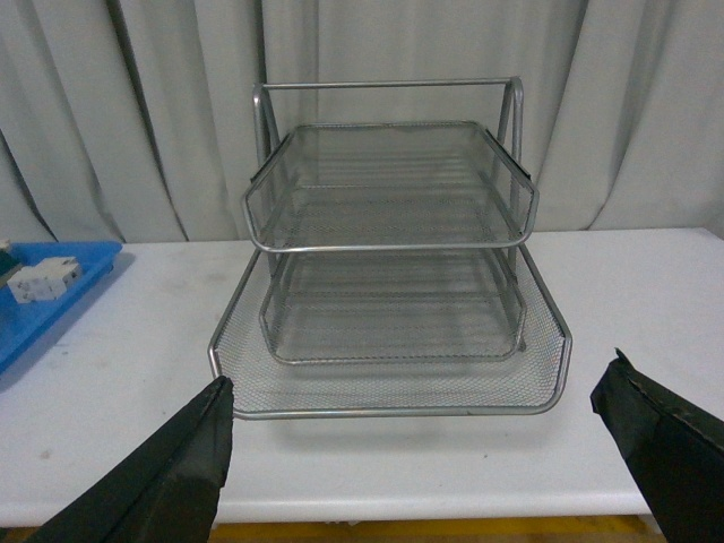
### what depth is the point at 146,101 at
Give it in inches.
~24.4 inches

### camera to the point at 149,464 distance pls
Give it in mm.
~72 millimeters

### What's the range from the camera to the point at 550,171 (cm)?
~68.4 centimeters

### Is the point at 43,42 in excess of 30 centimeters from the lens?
yes

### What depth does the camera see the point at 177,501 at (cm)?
~7.5 centimeters

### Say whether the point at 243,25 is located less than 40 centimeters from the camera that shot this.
no

